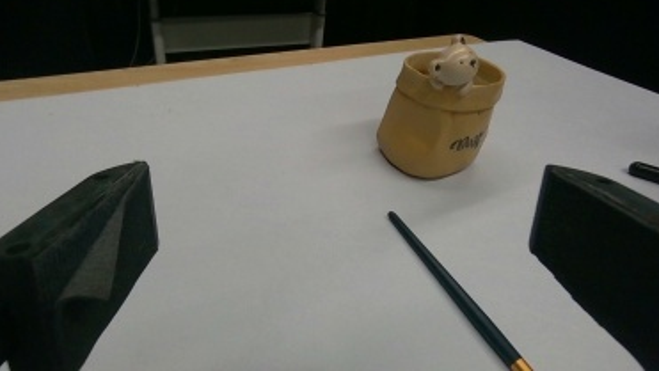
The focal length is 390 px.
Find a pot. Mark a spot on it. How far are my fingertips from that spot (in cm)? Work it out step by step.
Where the fingertips would meet: at (339, 183), depth ~ 11.4 cm
Pot: at (439, 119), depth ~ 27.0 cm
Ahead = object depth - fingertip depth = 27.0 - 11.4 = 15.6 cm
Right of the fingertips ~ 8.4 cm
Down from the fingertips ~ -3.5 cm
Straight-line distance = sqrt(ahead**2 + right**2 + down**2) = sqrt(15.6**2 + 8.4**2 + (-3.5)**2) = 18.1 cm
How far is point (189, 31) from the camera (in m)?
1.621
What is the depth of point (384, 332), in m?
0.190
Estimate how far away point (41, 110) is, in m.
0.332
